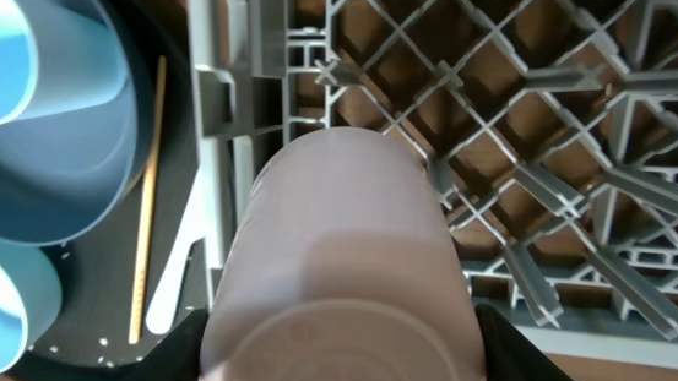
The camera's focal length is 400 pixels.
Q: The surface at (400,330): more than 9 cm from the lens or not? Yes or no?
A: No.
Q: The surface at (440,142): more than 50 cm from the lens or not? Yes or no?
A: No.
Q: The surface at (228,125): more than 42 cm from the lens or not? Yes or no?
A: No.
